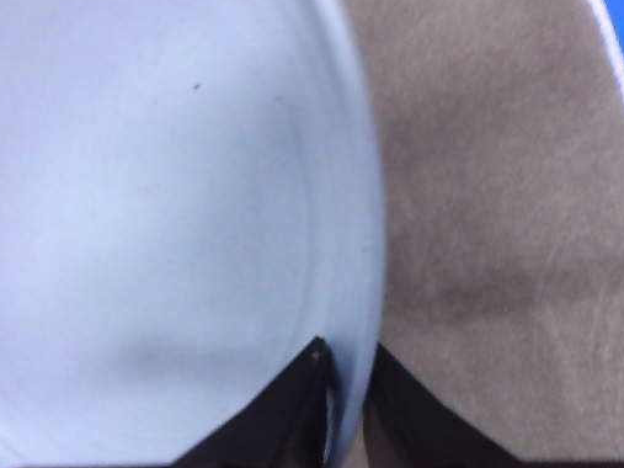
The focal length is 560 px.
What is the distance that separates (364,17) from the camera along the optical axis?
0.294 meters

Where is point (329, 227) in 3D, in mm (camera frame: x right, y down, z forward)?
(5, -2, 154)

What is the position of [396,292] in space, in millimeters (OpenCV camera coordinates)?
(48, 33, 310)

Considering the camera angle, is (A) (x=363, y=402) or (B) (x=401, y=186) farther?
(B) (x=401, y=186)

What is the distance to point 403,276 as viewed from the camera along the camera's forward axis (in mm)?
305

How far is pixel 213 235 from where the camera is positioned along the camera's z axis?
0.545 ft

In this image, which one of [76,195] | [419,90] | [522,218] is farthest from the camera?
[419,90]

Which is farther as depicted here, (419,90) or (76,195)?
(419,90)

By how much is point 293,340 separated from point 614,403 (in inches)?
7.13

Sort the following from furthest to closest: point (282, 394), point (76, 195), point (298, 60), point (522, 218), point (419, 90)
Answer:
point (419, 90) > point (522, 218) > point (76, 195) > point (298, 60) > point (282, 394)

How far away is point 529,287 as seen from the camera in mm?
266

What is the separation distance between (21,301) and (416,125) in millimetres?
195

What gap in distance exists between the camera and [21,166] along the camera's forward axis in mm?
172

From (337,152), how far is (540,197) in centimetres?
10.3

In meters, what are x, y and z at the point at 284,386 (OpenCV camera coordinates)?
(-0.005, 0.028, 0.104)

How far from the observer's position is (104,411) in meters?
0.181

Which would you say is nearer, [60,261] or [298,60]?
[298,60]

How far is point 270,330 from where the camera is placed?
0.523 feet

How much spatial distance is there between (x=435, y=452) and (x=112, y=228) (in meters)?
0.126

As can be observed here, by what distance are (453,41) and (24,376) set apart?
0.749 ft

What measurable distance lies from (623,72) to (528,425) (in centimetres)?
17.3

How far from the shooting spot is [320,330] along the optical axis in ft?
0.483

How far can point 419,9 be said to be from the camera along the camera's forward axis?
276mm
